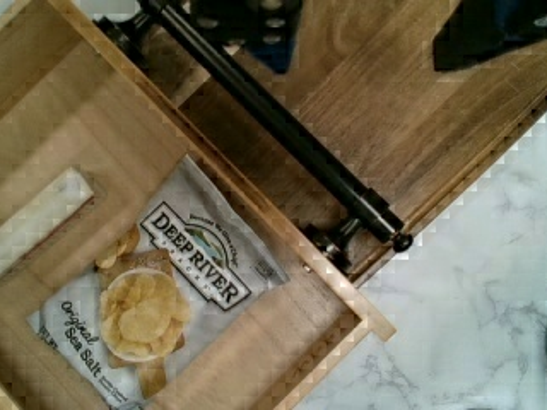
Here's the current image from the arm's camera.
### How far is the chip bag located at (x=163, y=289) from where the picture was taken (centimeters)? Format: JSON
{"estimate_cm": 40}

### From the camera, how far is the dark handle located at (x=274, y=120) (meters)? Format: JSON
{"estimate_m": 0.39}

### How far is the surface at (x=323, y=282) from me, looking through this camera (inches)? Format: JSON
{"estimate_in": 17}

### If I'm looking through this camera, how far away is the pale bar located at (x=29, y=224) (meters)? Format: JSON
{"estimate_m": 0.42}

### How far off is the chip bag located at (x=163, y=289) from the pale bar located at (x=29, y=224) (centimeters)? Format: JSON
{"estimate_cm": 12}

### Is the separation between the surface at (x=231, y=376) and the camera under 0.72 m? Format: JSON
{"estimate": true}

